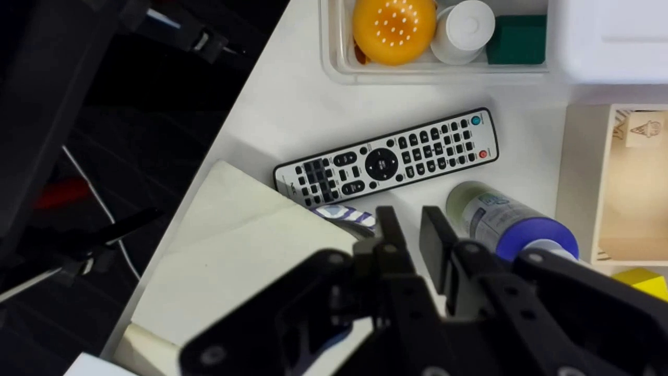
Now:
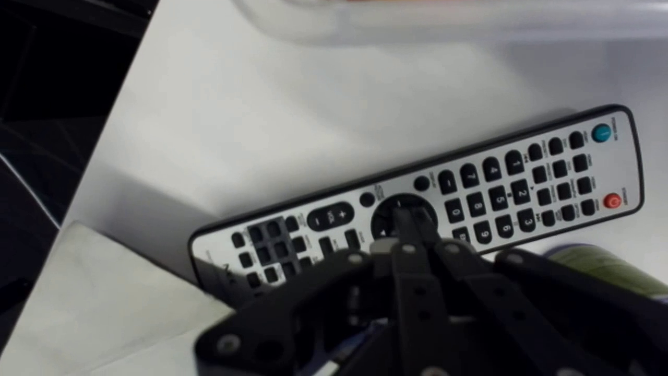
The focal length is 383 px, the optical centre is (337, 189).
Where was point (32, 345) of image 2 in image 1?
[196, 220]
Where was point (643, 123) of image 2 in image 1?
[501, 116]
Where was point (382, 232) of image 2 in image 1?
[370, 167]
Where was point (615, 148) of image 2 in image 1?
[482, 128]
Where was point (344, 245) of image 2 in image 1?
[351, 174]
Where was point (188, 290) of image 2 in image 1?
[275, 194]
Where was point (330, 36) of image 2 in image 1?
[344, 70]
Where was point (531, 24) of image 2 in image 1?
[443, 66]
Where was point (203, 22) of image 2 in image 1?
[282, 62]
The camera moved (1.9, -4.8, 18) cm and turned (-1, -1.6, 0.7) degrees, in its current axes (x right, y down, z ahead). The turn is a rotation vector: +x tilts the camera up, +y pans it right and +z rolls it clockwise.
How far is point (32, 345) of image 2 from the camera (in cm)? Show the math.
Match in image 1: (196, 220)
Lens distortion: small
With the camera's turn undone = (196, 220) rotated by (1, 1.6, -0.7) degrees = (209, 215)
Shift in x = 209 - 32 = 177 px
Pixels from centre = 209 - 337 = -128 px
Depth = (focal length * move right - pixels from centre * move ahead) / shift = (383 * 1.9 - (-128) * 18) / 177 = (727.7 - (-2304)) / 177 = 3031.7 / 177 = 17.1 cm
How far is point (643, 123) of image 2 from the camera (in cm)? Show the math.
Match in image 1: (501, 116)
Lens distortion: small
With the camera's turn undone = (501, 116) rotated by (1, 1.6, -0.7) degrees = (513, 106)
Shift in x = 513 - 643 = -130 px
Pixels from centre = 513 - 337 = 176 px
Depth = (focal length * move right - pixels from centre * move ahead) / shift = (383 * 1.9 - 176 * 18) / (-130) = (727.7 - 3168) / (-130) = -2440.3 / (-130) = 18.8 cm
